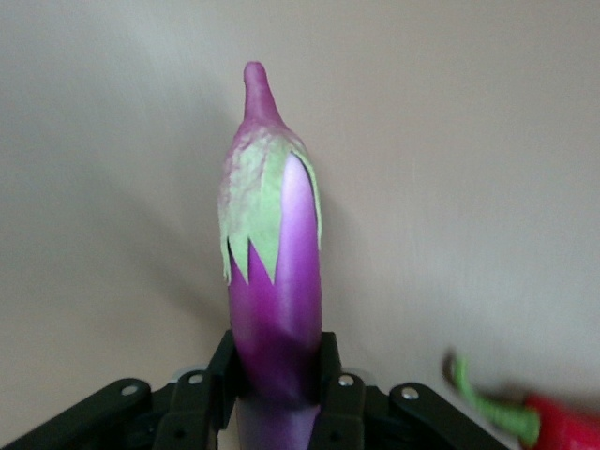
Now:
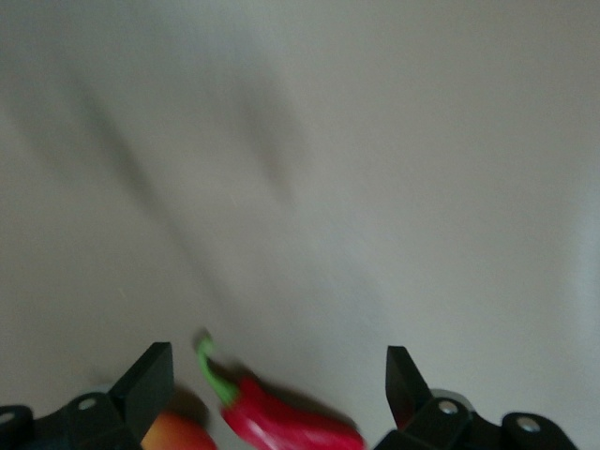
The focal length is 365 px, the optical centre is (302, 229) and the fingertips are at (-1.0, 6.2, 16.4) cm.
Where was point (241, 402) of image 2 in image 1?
[543, 431]
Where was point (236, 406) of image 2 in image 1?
[539, 438]
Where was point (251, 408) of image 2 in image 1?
[560, 435]
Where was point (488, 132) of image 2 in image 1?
out of view
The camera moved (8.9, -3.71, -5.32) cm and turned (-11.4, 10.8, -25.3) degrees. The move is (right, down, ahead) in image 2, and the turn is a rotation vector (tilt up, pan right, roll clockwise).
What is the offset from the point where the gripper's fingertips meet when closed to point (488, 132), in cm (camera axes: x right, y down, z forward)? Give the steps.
In image 1: out of view, so can't triangulate
Depth ≈ 25.8 cm
Right of the camera ≈ 13.3 cm
Down from the camera ≈ -6.9 cm
Offset = (right, down, depth) − fingertips = (13.3, -6.9, 25.8) − (-1.0, 6.2, 16.4) = (14.3, -13.1, 9.4) cm
If I closed now, would that point be between the fingertips? no
